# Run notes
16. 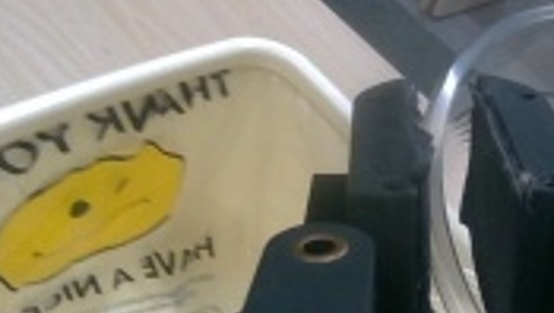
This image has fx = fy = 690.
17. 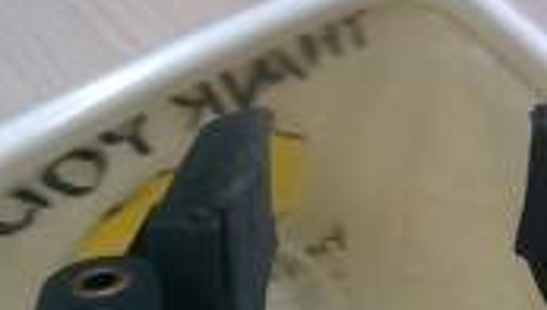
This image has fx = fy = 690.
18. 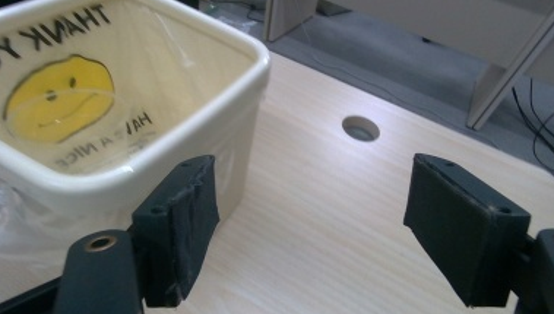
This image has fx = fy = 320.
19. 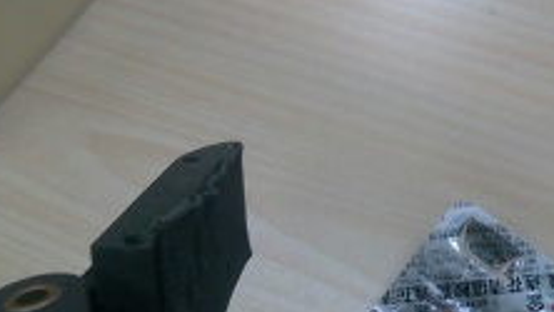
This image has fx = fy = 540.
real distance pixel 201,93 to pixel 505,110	11.3 centimetres.
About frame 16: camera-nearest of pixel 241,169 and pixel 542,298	Pixel 542,298.
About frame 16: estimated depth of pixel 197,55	26.8 centimetres.
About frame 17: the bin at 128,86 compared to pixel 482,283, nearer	The bin at 128,86.
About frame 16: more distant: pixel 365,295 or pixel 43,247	Pixel 43,247.
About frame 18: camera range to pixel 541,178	38.8 centimetres.
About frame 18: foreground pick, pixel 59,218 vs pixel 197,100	Pixel 59,218.
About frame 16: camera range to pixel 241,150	32.0 centimetres.
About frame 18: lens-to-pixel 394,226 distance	31.0 centimetres.
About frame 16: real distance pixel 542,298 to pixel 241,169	25.3 centimetres.
